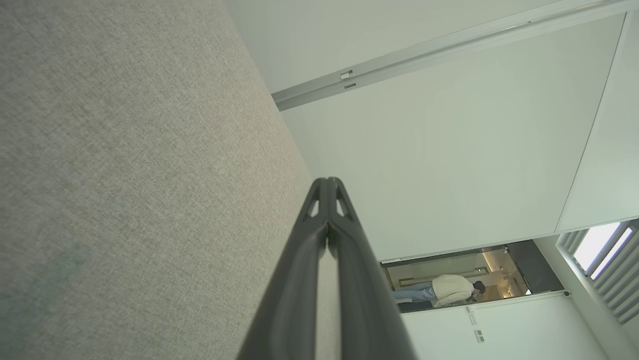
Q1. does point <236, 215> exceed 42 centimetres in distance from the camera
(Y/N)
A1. N.

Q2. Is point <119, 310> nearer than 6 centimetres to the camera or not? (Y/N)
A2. N.

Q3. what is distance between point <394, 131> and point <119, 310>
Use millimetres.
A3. 785

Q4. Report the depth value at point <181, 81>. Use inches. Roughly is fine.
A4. 8

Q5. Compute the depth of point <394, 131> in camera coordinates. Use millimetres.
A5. 798

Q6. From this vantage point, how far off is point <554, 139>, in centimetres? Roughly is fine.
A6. 77

